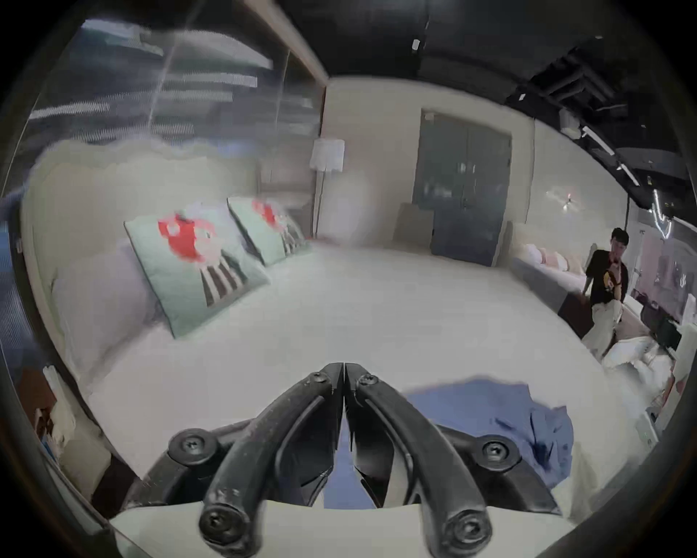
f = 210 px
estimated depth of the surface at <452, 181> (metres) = 2.404
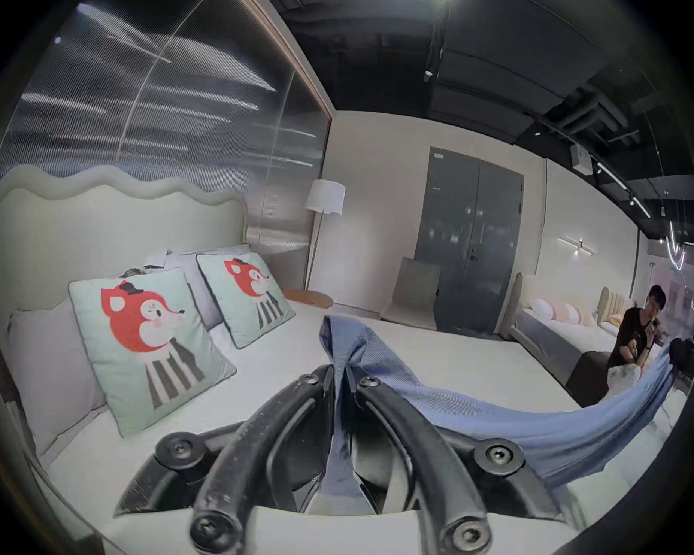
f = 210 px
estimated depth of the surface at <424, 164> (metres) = 2.370
